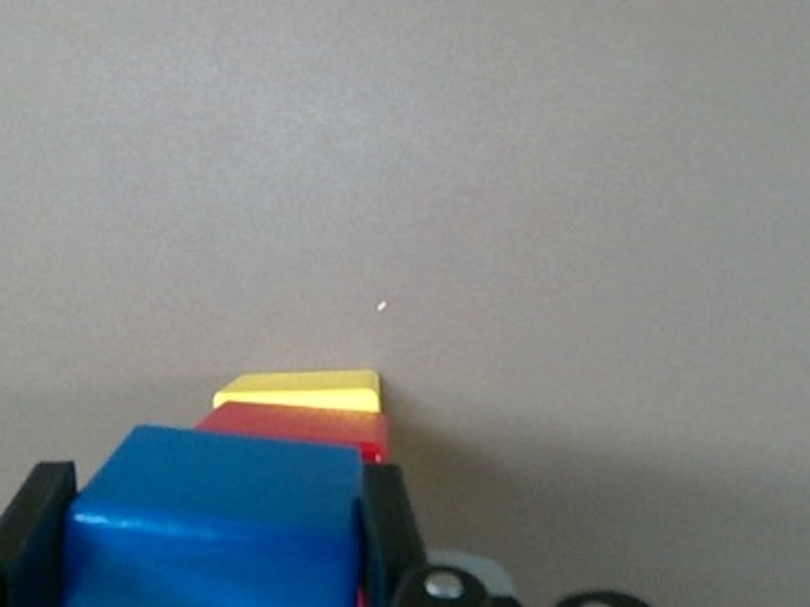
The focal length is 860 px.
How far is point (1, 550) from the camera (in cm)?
12.5
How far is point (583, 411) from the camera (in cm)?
29.3
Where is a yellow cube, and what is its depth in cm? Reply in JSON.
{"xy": [299, 389], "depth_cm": 27.6}
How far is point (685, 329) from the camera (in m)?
0.29
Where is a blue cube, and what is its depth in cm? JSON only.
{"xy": [210, 572], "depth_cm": 13.4}
